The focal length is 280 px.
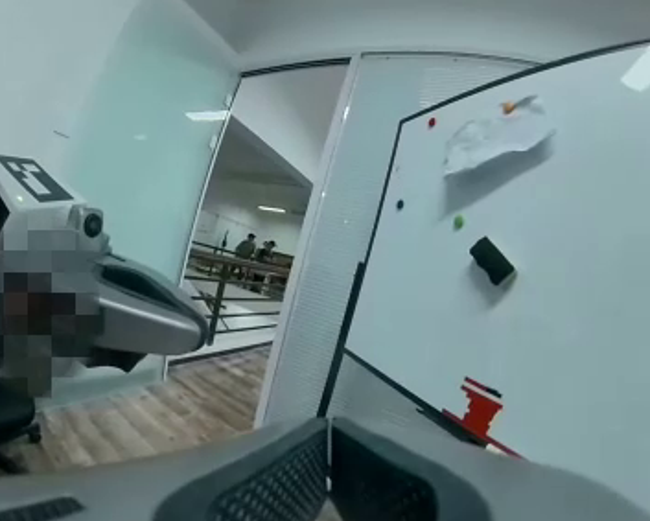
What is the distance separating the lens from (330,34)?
1.408 metres

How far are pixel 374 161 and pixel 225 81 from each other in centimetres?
124.3

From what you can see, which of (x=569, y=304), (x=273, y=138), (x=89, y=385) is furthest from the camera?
(x=273, y=138)

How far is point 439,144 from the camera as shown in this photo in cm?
73.8

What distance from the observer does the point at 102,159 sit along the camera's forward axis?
1.132 m

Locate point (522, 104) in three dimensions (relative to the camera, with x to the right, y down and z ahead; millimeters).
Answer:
(443, -365, 515)

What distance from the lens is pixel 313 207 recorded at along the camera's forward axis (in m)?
1.267

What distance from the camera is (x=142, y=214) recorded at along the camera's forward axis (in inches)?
54.03

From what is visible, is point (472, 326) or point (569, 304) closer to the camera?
point (569, 304)

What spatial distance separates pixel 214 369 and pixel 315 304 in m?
1.354

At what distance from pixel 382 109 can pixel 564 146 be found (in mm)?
948

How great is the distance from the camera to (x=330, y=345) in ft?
3.665

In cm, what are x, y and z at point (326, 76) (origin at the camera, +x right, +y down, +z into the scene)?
(0.9, -113.4, 156.0)

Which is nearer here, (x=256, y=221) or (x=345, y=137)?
(x=345, y=137)

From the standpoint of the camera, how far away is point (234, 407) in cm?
154.1

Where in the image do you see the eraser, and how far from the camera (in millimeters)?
(492,262), 487 millimeters

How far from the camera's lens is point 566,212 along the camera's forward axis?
0.401 meters

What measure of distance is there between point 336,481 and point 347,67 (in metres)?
1.773
